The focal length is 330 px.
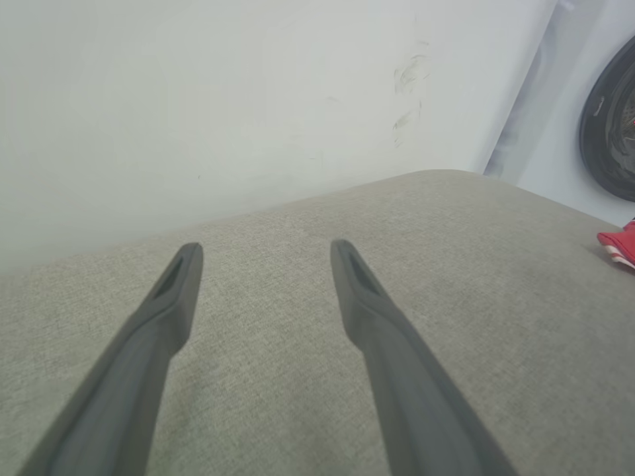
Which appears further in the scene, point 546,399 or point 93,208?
point 93,208

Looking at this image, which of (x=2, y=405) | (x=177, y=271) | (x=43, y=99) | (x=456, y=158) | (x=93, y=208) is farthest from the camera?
(x=456, y=158)

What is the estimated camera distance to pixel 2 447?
0.352ft

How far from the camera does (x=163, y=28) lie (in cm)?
33.0

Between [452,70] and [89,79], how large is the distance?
0.689m

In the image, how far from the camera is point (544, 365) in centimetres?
18.9

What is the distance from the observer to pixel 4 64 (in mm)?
257

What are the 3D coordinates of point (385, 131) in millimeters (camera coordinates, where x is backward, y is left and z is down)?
(-664, -136, -215)

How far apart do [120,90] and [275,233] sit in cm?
24.9

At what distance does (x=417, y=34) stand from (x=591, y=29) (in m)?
0.552

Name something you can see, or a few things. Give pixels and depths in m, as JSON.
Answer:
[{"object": "scuffed white wall", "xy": [124, 99], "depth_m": 0.338}]

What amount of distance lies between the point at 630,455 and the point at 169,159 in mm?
466

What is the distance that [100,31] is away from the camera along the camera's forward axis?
29.4 cm

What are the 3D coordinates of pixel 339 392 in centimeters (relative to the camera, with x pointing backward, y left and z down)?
(-15.4, -1.0, 7.2)

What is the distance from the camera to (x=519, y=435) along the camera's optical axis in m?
0.152

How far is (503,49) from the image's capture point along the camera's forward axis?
31.34 inches

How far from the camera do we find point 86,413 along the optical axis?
0.051 metres

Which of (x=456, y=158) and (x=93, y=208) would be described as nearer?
(x=93, y=208)
